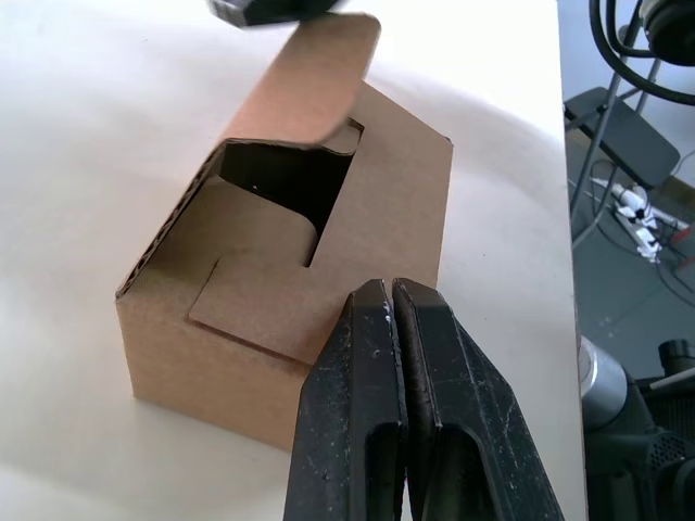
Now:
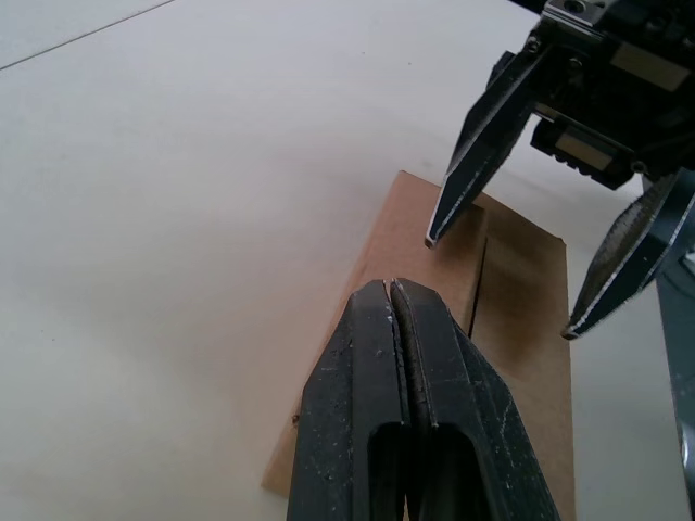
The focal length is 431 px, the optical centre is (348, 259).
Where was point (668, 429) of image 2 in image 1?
[571, 341]
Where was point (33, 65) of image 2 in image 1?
out of view
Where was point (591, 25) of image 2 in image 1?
out of view
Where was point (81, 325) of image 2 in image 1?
out of view
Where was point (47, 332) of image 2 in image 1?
out of view
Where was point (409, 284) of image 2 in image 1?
on the gripper
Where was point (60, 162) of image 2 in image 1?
out of view
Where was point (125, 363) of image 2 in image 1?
out of view
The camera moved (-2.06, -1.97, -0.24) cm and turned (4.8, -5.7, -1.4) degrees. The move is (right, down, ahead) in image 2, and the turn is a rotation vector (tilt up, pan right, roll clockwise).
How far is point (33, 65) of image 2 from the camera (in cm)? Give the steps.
In image 1: out of view, so can't triangulate
Estimated depth ~ 22.4 cm
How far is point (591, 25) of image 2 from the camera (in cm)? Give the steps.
In image 1: out of view, so can't triangulate
Estimated depth ~ 12.5 cm
